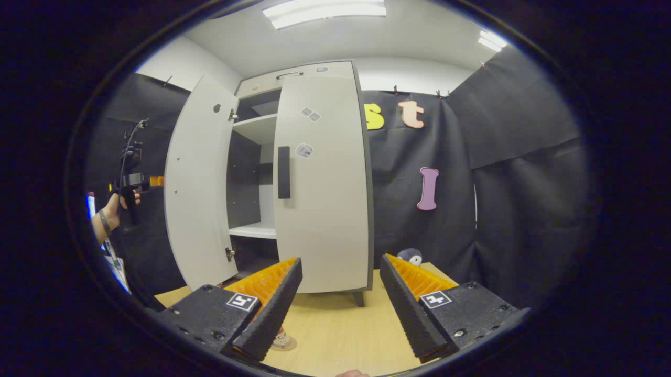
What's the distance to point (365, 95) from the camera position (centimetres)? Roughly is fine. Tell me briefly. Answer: The distance from the camera to point (365, 95) is 106 centimetres.
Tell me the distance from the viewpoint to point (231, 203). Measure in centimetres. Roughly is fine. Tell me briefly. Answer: The distance from the camera to point (231, 203) is 56 centimetres.
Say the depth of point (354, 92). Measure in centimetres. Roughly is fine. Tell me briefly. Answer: The range from the camera to point (354, 92) is 47 centimetres.
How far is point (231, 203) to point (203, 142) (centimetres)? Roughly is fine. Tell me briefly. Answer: The vector from point (231, 203) to point (203, 142) has a length of 29 centimetres.
